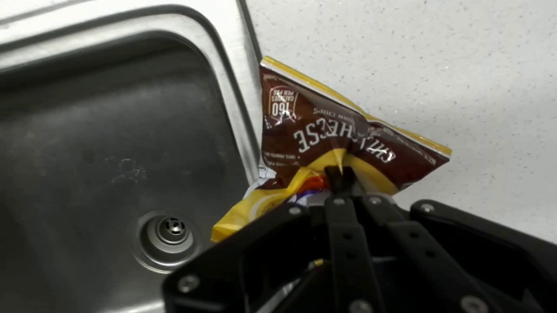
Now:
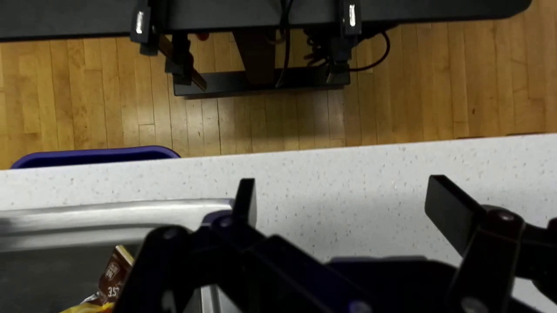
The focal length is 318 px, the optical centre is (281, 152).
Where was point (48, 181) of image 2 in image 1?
out of view
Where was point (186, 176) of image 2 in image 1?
out of view
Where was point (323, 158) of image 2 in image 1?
out of view
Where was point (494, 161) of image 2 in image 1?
out of view
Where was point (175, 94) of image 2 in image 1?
out of view
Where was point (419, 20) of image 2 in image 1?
out of view
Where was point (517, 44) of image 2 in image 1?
out of view
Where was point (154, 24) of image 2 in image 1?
out of view
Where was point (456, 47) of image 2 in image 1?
out of view
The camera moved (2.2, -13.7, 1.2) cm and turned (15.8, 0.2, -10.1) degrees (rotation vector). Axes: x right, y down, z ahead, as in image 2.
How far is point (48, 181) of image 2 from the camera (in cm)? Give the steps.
In image 1: out of view, so can't triangulate
Depth by eye ~ 31.1 cm
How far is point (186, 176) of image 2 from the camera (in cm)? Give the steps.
In image 1: out of view, so can't triangulate
Depth by eye ~ 31.3 cm
